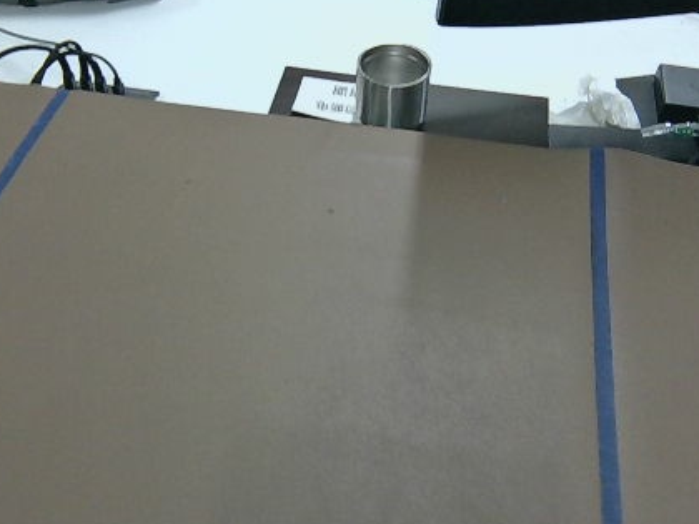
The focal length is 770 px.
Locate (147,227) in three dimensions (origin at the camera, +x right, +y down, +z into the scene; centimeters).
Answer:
(-13.0, -2.3, 49.4)

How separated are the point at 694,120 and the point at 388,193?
0.351 m

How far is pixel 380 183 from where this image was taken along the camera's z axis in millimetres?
521

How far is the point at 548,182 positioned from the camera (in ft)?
1.726

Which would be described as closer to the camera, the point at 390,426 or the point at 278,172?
the point at 390,426

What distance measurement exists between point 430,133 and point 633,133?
23.5 centimetres

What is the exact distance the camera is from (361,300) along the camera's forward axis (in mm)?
462

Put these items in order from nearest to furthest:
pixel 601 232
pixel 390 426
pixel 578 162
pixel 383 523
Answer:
pixel 383 523 < pixel 390 426 < pixel 601 232 < pixel 578 162

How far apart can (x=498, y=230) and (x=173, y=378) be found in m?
0.222

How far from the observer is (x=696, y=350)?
44.5 cm

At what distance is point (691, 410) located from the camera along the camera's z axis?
0.421 meters

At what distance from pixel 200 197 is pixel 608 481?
30.0 centimetres

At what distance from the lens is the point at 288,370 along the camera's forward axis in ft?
1.418

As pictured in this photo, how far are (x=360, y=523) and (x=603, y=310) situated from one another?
0.633 feet

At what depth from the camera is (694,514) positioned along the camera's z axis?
0.386 meters

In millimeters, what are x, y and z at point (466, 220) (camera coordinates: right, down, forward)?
(77, -27, 503)

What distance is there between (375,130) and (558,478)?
0.270m

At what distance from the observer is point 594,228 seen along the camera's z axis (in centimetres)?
50.1

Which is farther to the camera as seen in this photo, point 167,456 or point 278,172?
point 278,172

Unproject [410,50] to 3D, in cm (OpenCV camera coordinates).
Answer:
(4.7, -16.3, 58.5)

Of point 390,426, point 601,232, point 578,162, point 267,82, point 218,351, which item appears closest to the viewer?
point 390,426

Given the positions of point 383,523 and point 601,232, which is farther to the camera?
point 601,232

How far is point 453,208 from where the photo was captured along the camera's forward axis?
50.9 centimetres
